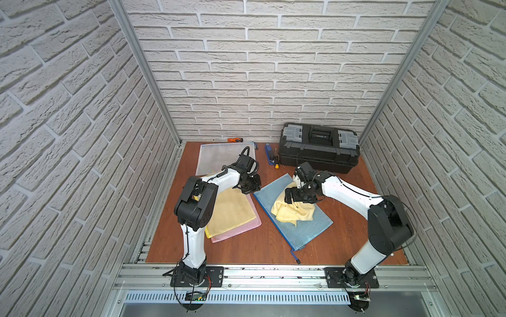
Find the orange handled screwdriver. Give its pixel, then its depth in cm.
(235, 139), 123.1 cm
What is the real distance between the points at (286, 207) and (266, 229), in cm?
13.9
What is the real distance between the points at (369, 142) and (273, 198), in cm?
71.3
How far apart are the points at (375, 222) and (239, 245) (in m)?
0.569
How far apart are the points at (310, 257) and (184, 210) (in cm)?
57.4
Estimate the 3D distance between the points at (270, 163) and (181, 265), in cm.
66.5
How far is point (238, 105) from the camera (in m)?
1.073
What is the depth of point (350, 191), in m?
0.558
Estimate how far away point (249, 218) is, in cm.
90.9
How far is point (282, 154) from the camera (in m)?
1.020
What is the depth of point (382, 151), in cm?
105.5
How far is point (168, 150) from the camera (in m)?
1.156
